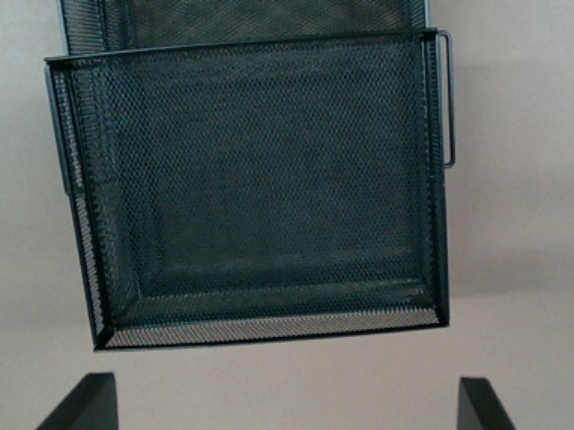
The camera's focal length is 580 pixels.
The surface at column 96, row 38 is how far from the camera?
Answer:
About 43.9 cm
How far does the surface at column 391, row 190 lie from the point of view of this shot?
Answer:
About 52.4 cm
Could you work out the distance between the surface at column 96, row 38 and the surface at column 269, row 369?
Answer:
About 33.8 cm
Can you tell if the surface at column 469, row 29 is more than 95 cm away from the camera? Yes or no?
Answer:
No
